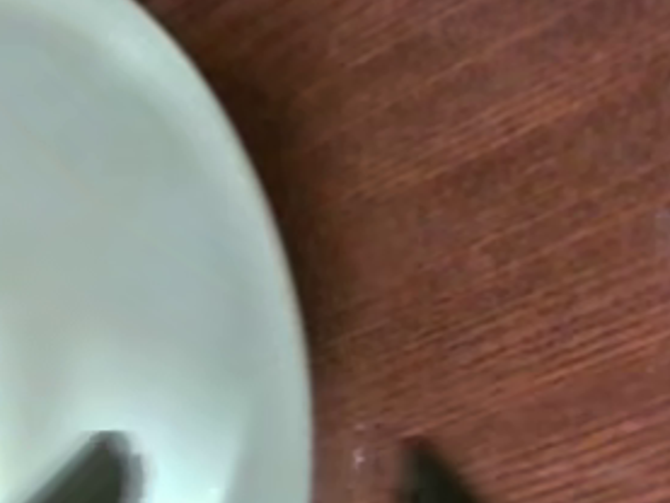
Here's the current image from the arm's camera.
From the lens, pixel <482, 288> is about 144 mm away.
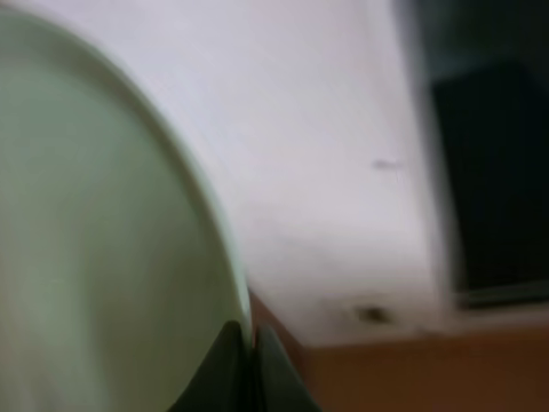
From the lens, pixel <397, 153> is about 352 mm away.
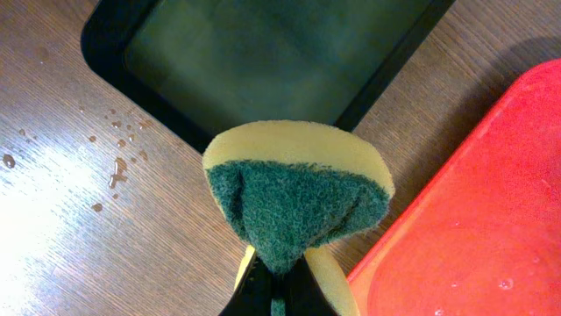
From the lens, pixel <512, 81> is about 227 mm away.
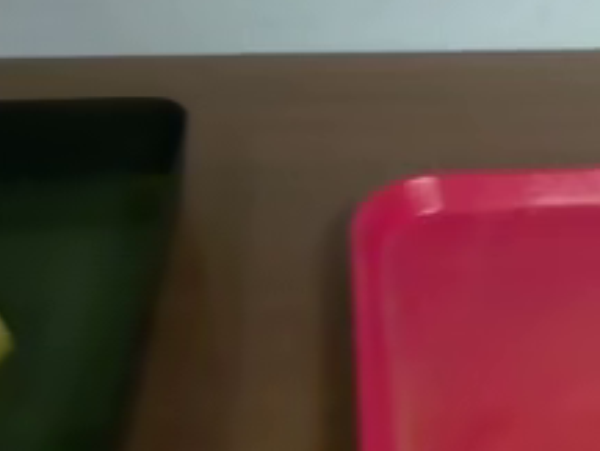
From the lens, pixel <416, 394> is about 343 mm away.
